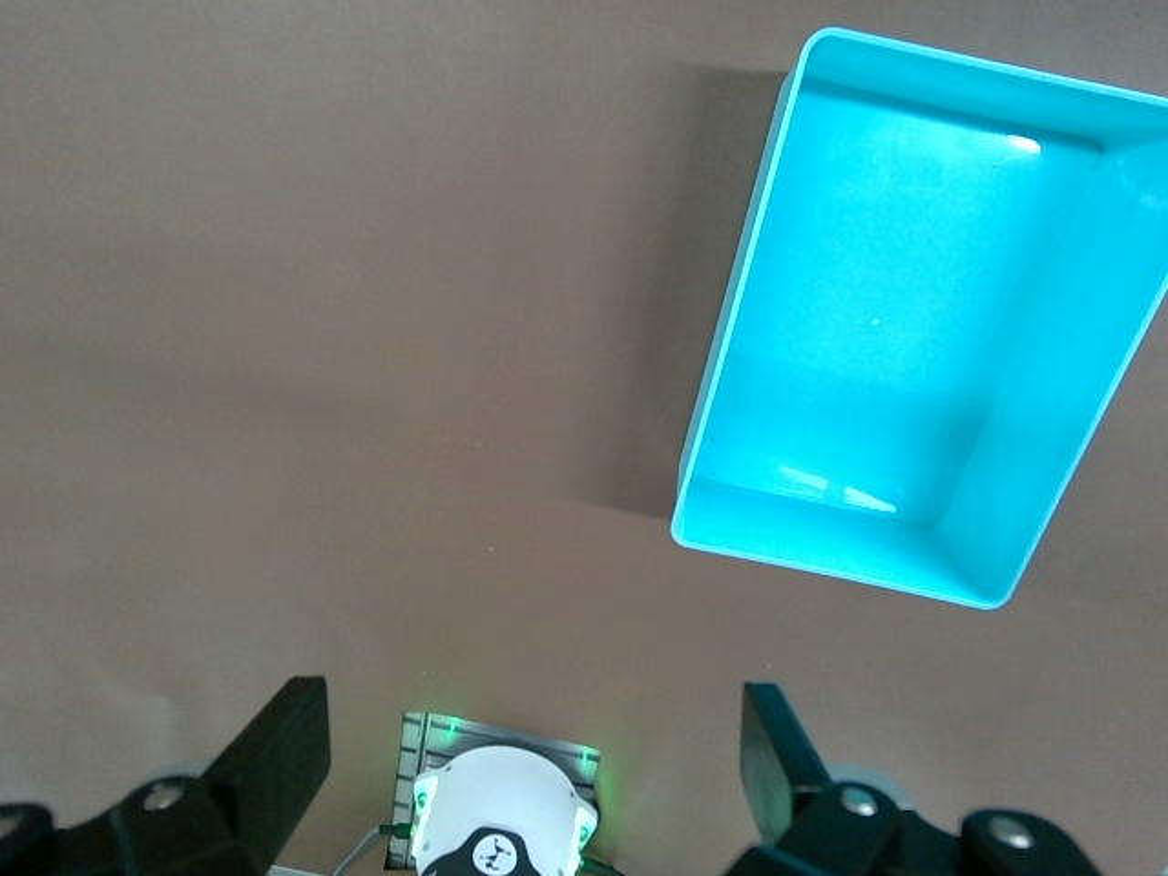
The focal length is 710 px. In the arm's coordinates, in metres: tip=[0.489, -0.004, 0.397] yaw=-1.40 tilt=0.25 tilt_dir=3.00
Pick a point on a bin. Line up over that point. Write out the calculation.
Bin: pixel (732, 420)
Spot straight below the gripper: (609, 338)
Gap right in the picture ≈ 0.097 m
Gap up in the picture ≈ -0.065 m
Picture right, in the arm's axes = (cos(yaw), sin(yaw)) = (cos(-1.40), sin(-1.40)) = (0.170, -0.985)
Picture up, in the arm's axes = (-sin(yaw), cos(yaw)) = (0.985, 0.170)
Move = gap right × picture right + gap up × picture up = 0.097 × (0.170, -0.985) + (-0.065) × (0.985, 0.170) = (-0.048, -0.107) m
Goal = tip + move = (0.489, -0.004) + (-0.048, -0.107) = (0.441, -0.111) m
Length of the move = √((-0.048)² + (-0.107)²) = 0.117 m
Lined up before the move (within 0.02 m)? 0.117 ≥ 0.02, so no
